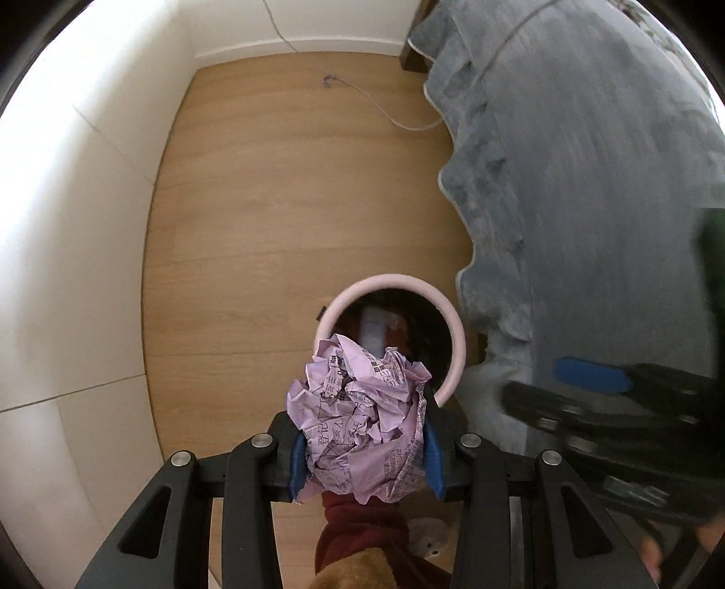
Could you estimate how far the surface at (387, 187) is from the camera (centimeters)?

About 54.4 cm.

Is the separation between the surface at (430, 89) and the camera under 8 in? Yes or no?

No.

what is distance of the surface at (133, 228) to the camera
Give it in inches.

About 16.4 in.

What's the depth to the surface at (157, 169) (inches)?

About 18.4 in.

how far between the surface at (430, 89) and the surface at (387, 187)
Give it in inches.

About 9.2 in.

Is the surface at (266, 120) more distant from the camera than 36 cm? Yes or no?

Yes.

